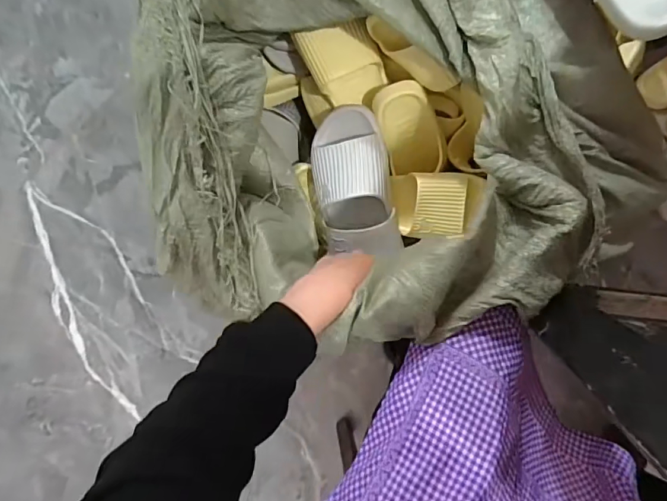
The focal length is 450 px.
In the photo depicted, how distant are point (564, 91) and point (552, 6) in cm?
9.9

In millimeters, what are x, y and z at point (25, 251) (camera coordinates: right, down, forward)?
(-784, -2, 1241)

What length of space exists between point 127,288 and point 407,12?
96.7 centimetres

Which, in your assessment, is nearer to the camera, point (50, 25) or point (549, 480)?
point (549, 480)

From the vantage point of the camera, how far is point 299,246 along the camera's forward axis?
0.581 m

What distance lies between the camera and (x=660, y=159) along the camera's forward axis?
0.539 meters

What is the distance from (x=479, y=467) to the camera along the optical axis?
1.389 ft

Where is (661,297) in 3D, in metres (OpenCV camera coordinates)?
(0.465, 0.066, 0.606)

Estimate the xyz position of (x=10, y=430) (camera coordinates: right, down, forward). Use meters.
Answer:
(-0.848, 0.471, 1.329)

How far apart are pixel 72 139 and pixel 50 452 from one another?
31.32 inches

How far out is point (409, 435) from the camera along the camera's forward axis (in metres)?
0.451

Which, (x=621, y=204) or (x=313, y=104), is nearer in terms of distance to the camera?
(x=621, y=204)

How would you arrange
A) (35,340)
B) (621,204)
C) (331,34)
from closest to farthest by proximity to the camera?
(621,204)
(331,34)
(35,340)

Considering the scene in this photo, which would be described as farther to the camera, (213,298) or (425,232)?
(425,232)

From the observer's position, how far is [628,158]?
519 mm

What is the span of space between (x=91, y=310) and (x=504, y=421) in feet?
3.597

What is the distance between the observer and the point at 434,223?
2.126 feet

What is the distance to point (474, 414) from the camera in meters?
0.443

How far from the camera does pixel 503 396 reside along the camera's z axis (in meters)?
0.451

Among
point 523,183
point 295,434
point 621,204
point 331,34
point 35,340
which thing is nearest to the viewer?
point 523,183

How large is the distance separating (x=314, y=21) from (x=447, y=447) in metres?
0.492

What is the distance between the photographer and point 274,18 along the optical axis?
0.542 meters

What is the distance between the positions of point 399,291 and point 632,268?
747 millimetres
